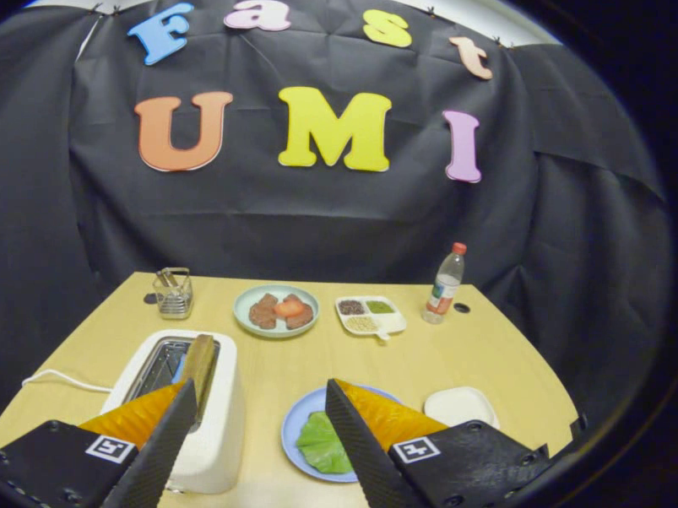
Measured from the camera, the surface at 365,370 is 47.9 cm away.
Of the surface at 189,159 and the surface at 257,259, the one in front from the camera's view is the surface at 189,159.
In the real scene, the surface at 106,427 and the surface at 257,259 are separated by 83.1 cm, point to point.
